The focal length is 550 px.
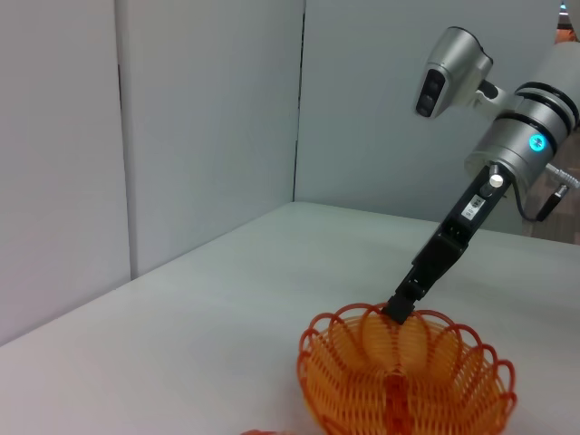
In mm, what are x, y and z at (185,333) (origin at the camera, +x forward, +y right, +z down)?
(496, -88, 102)

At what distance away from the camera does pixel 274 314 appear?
1.768 ft

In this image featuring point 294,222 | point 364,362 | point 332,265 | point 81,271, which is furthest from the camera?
point 294,222

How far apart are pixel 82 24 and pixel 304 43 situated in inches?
18.87

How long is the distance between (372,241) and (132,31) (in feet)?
1.363

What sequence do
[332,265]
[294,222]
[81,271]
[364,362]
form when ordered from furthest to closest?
1. [294,222]
2. [332,265]
3. [81,271]
4. [364,362]

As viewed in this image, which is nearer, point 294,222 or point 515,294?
point 515,294

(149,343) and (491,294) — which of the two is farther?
(491,294)

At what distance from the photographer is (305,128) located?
0.928m

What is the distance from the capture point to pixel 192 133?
64.1 cm

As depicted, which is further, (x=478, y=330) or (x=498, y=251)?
(x=498, y=251)

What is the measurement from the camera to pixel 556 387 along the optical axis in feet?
1.436

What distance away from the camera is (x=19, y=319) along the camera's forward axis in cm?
47.1

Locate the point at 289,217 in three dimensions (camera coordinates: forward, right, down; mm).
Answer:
(863, 9, -3)

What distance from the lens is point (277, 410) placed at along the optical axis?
39.4 centimetres

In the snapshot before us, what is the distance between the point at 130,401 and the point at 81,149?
22.5cm

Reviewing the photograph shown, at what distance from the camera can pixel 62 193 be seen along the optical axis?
48.2 cm

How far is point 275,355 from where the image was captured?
18.36 inches

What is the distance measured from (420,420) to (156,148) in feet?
1.234

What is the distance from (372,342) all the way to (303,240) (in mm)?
338

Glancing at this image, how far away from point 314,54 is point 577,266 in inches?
19.36

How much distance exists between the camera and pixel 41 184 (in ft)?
1.508

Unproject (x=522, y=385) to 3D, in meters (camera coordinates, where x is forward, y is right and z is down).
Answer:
(0.437, 0.187, 0.130)
